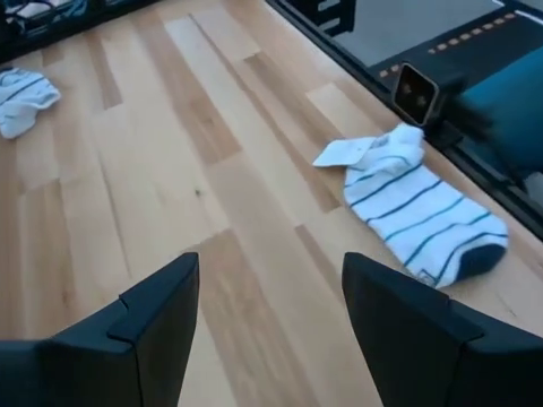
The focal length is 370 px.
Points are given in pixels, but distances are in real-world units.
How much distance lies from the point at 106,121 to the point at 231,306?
261 millimetres

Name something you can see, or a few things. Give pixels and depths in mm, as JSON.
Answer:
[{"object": "striped sock", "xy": [417, 209], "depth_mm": 272}]

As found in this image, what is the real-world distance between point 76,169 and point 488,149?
0.36 meters

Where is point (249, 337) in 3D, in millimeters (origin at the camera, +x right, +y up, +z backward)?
(-15, -88, -239)

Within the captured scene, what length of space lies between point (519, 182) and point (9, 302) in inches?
15.84

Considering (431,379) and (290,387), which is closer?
(431,379)

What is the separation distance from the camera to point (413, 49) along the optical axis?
1678 millimetres

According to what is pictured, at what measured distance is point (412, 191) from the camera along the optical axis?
0.917 ft

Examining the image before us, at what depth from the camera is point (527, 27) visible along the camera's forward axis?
65.57 inches

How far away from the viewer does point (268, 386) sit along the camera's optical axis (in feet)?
0.72

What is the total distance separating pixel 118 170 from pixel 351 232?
224mm

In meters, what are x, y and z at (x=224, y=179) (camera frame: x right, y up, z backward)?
(-0.042, 0.021, -0.322)

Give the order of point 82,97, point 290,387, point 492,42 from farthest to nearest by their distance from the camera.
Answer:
point 492,42 → point 82,97 → point 290,387

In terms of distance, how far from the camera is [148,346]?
0.06 m

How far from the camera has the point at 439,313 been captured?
7.0cm

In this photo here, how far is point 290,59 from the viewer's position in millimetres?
412

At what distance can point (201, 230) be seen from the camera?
0.29m

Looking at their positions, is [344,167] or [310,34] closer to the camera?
[344,167]
